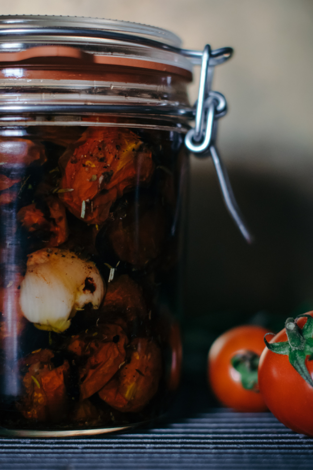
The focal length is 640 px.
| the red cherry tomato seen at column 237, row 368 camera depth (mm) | 212 |
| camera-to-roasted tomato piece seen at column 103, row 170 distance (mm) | 179 |
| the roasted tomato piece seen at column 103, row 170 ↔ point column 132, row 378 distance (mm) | 60 |
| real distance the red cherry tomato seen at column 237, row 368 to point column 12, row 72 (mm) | 117 |
